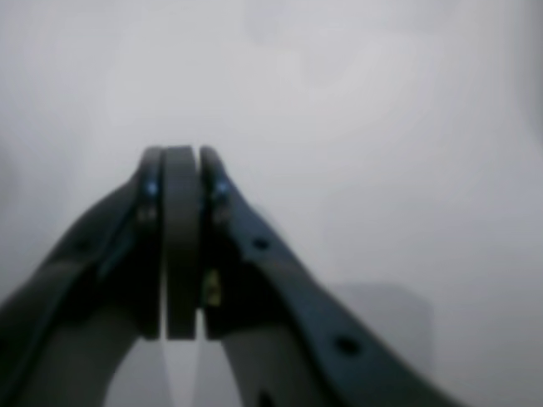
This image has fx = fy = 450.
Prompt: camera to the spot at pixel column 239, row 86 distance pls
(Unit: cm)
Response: 17.4 centimetres

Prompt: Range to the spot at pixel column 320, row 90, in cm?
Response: 17.9 centimetres

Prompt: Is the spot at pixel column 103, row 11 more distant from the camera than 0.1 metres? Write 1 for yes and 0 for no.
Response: 1

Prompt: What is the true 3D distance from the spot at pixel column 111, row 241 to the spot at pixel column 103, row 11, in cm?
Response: 11.9 centimetres

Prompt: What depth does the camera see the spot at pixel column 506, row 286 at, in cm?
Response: 19.4 centimetres

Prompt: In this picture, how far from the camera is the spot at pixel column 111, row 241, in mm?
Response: 81 millimetres

